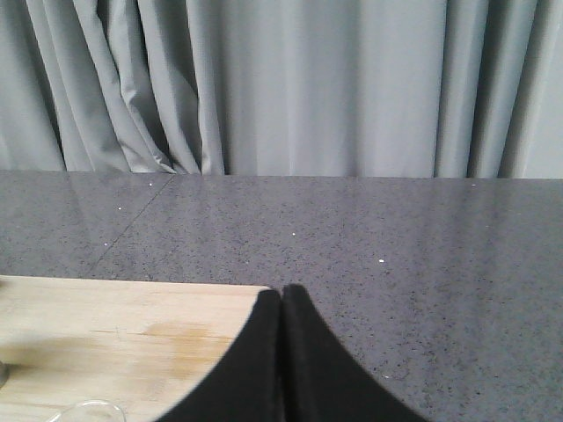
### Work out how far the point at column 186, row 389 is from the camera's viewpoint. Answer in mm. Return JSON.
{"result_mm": 320}

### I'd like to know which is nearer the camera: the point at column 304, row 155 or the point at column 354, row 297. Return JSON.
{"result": "point at column 354, row 297"}

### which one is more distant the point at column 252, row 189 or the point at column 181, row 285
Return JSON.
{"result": "point at column 252, row 189"}

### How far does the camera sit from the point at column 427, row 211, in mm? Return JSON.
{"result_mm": 597}

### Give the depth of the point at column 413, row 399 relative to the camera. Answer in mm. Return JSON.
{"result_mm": 328}

